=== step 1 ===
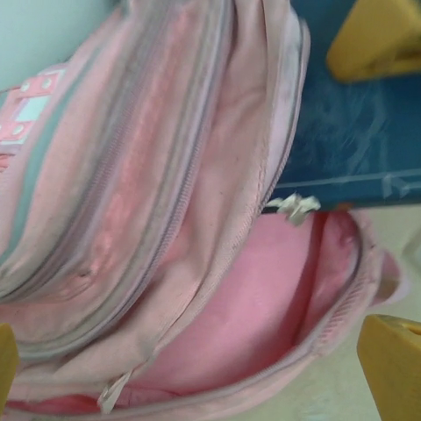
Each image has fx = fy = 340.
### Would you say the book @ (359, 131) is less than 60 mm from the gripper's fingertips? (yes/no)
No

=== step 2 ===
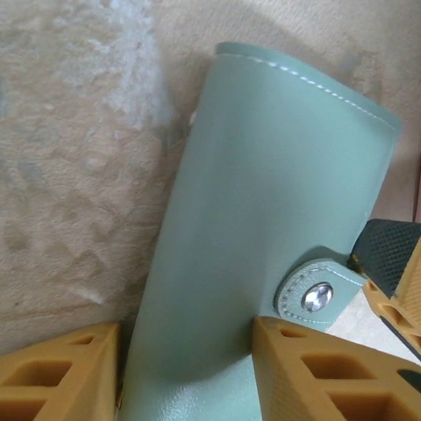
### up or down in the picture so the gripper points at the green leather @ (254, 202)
Up

